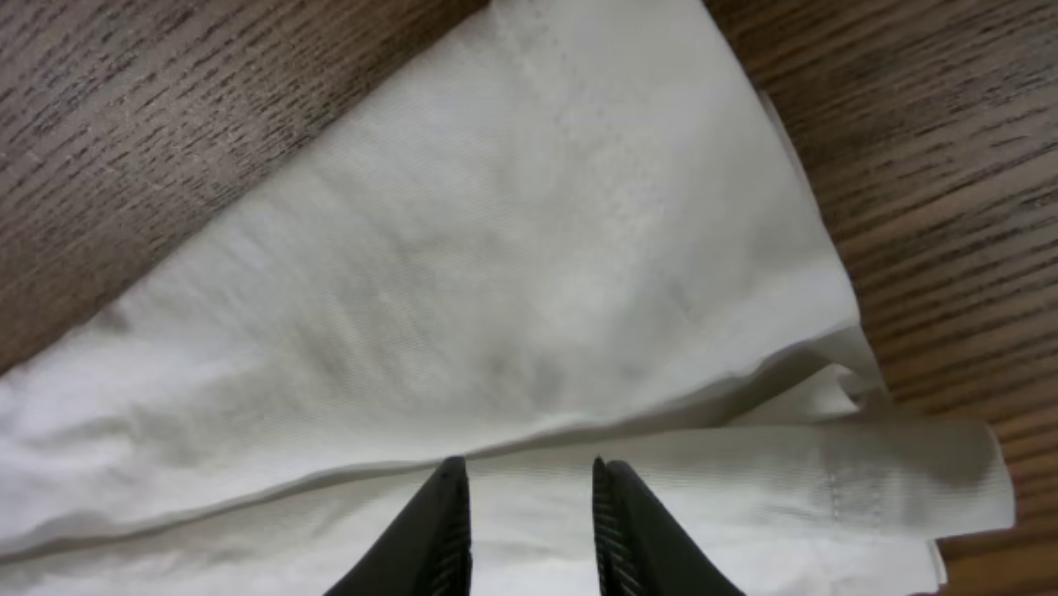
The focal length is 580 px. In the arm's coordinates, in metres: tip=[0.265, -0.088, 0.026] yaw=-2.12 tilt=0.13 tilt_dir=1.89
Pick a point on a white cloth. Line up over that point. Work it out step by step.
White cloth: at (532, 268)
Going straight down, the gripper lands at: (557, 358)
Offset right in the image ~ -0.004 m
Offset up in the image ~ 0.021 m
Image right, in the arm's axes = (cos(yaw), sin(yaw)) = (cos(-2.12), sin(-2.12)) = (-0.522, -0.853)
Image up, in the arm's axes = (-sin(yaw), cos(yaw)) = (0.853, -0.522)
Move = offset right * image right + offset up * image up = -0.004 * (-0.522, -0.853) + 0.021 * (0.853, -0.522) = (0.020, -0.008) m
Goal = tip + move = (0.265, -0.088) + (0.020, -0.008) = (0.285, -0.096) m
Distance to move = sqrt(0.020**2 + (-0.008)**2) = 0.022 m
Lined up to begin with (within 0.02 m)? 0.022 >= 0.02, so no
